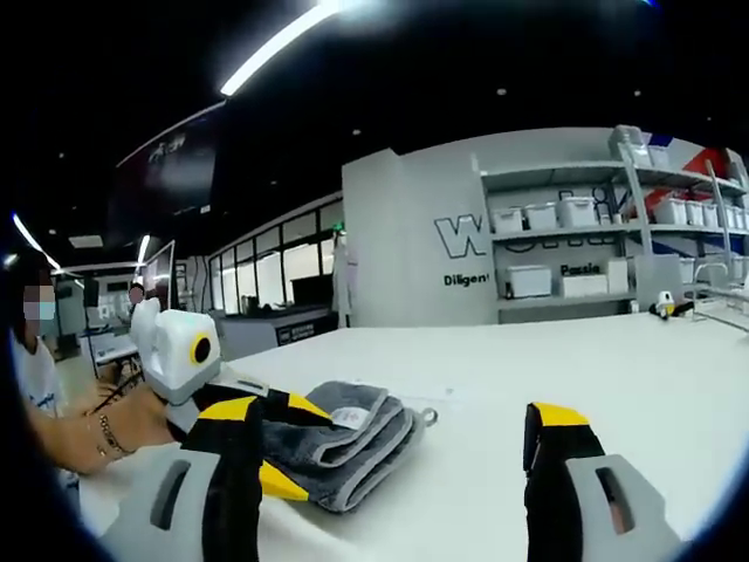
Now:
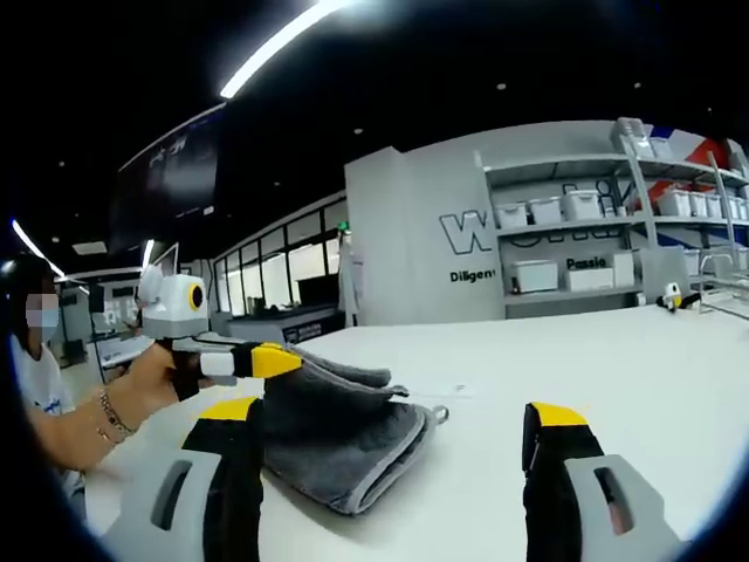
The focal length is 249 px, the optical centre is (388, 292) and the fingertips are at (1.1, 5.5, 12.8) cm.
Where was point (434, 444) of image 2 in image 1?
[422, 445]
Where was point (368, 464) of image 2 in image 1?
[355, 463]
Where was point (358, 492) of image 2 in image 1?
[345, 490]
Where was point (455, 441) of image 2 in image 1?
[444, 443]
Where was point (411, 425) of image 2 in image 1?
[399, 426]
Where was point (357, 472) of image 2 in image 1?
[345, 471]
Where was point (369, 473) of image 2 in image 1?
[356, 472]
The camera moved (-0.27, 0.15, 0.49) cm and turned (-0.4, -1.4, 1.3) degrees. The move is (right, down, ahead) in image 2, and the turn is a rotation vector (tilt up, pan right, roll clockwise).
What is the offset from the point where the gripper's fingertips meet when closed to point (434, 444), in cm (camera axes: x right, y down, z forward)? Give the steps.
Same point in image 1: (422, 445)
Lens distortion: too large to triangulate
Estimated depth ~ 25.5 cm
Right of the camera ~ 5.6 cm
Down from the camera ~ 18.2 cm
From the fingertips = (right, down, depth) - fingertips = (5.6, 18.2, 25.5) - (1.1, 5.5, 12.8) = (4.5, 12.7, 12.7) cm
Between the fingers? no
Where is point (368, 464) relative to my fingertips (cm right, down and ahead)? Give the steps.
Same point in image 1: (355, 463)
Lens distortion: too large to triangulate
Estimated depth ~ 19.3 cm
Right of the camera ~ -1.9 cm
Down from the camera ~ 16.2 cm
From the fingertips = (right, down, depth) - fingertips = (-1.9, 16.2, 19.3) - (1.1, 5.5, 12.8) = (-3.0, 10.7, 6.5) cm
Between the fingers? no
